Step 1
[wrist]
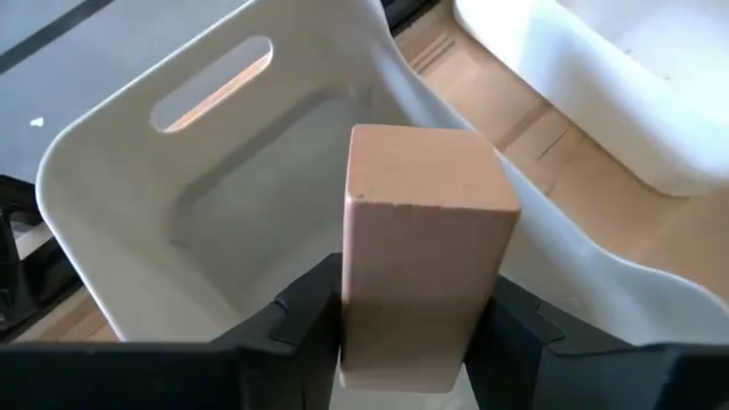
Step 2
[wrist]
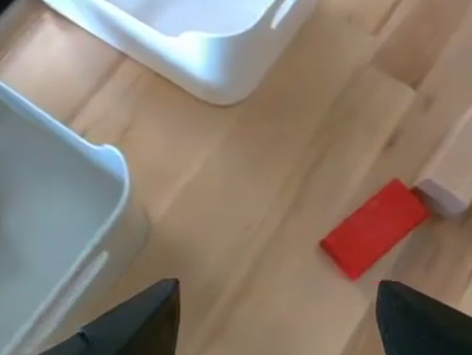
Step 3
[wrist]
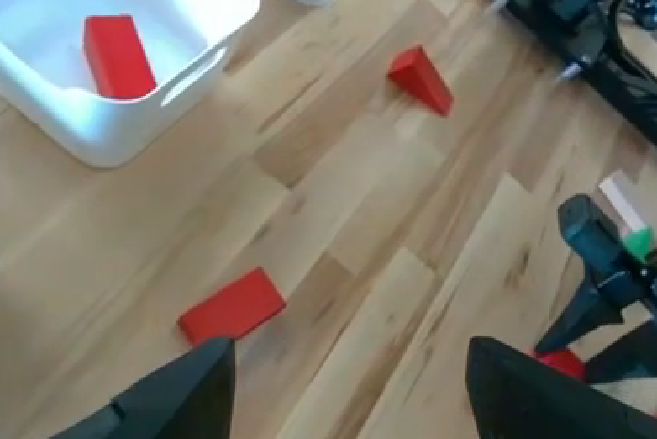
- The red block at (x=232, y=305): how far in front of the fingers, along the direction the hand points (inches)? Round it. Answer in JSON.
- {"answer_in": 8}
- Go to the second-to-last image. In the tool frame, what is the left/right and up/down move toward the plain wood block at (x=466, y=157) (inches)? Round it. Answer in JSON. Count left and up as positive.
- {"left_in": -5, "up_in": 0}
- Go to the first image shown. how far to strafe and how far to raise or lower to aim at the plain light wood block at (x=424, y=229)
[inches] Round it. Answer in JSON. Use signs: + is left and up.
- {"left_in": 0, "up_in": 1}
